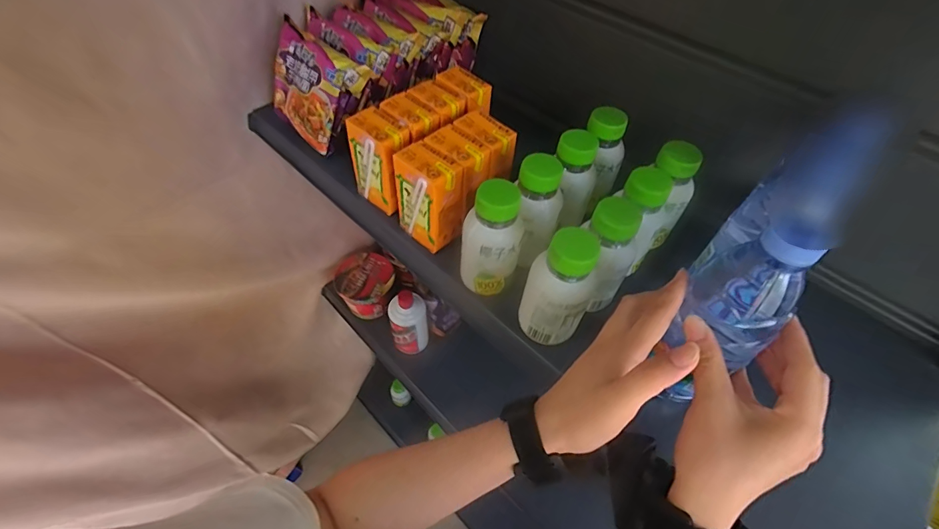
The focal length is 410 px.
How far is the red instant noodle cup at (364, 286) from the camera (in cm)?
98.2
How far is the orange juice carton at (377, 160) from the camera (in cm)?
49.3
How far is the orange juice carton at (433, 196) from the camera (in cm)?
45.8
